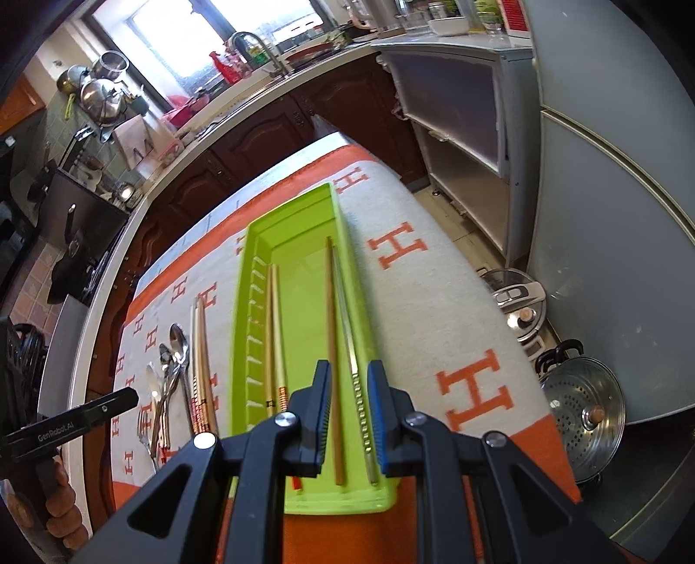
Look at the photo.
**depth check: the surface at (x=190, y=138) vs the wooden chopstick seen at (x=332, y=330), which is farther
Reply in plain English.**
The surface at (x=190, y=138) is more distant.

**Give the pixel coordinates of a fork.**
(x=143, y=434)

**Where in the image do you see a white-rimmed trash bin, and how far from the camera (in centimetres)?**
I can't find the white-rimmed trash bin in this picture.

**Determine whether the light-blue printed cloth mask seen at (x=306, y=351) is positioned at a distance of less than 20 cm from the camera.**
I can't tell, because I don't see any light-blue printed cloth mask.

